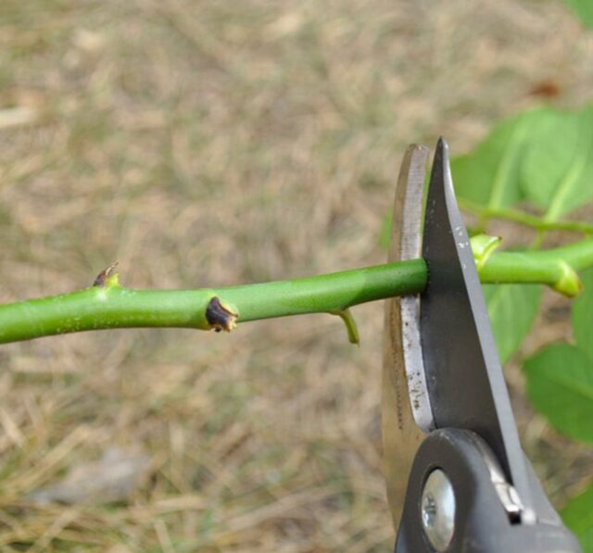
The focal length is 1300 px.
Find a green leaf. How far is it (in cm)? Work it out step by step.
Position in the image: (496, 163)
Opposite edges: (471, 200), (539, 107)
Span in pixels = √((539 − 471)² + (200 − 107)²) = 115 px
Real span ≈ 3.1 cm
Distance from the camera = focal length × real span / span in pixels = 1300 × 3.1 / 115 = 35.0 cm
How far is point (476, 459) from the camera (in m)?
0.217
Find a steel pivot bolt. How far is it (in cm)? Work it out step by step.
Position in the image: (438, 509)
Opposite edges: (436, 469), (439, 550)
Span in pixels = √((439 − 436)² + (550 − 469)²) = 81 px
Real span ≈ 1.4 cm
Distance from the camera = focal length × real span / span in pixels = 1300 × 1.4 / 81 = 22.5 cm
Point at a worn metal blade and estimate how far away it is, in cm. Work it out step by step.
Position in the image: (404, 340)
Opposite edges: (396, 526), (412, 145)
Span in pixels = √((412 − 396)² + (526 − 145)²) = 381 px
Real span ≈ 7.5 cm
Distance from the camera = focal length × real span / span in pixels = 1300 × 7.5 / 381 = 25.6 cm
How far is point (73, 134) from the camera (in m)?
0.427
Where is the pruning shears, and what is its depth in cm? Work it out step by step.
Position in the image: (451, 394)
Opposite edges: (410, 146), (479, 549)
Span in pixels = √((479 − 410)² + (549 − 146)²) = 409 px
Real span ≈ 7.3 cm
Distance from the camera = focal length × real span / span in pixels = 1300 × 7.3 / 409 = 23.2 cm
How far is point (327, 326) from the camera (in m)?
0.415
